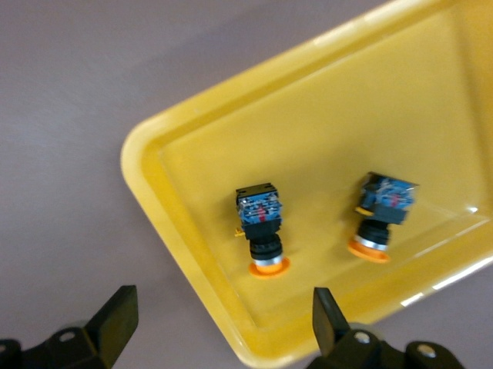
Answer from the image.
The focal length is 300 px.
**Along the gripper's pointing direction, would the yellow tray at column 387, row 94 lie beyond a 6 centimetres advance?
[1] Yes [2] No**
1

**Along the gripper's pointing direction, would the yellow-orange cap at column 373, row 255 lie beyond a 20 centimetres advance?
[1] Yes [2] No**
2

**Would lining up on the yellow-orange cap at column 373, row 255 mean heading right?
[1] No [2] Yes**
2

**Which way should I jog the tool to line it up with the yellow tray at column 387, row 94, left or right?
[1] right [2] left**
1

